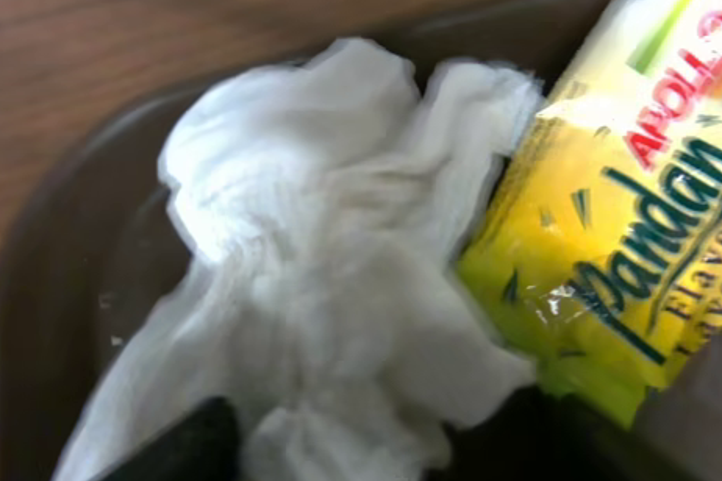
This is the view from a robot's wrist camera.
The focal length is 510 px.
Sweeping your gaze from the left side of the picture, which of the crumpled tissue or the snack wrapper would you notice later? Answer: the snack wrapper
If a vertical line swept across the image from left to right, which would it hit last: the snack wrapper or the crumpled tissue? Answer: the snack wrapper
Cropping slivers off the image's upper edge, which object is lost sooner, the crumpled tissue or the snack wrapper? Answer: the snack wrapper
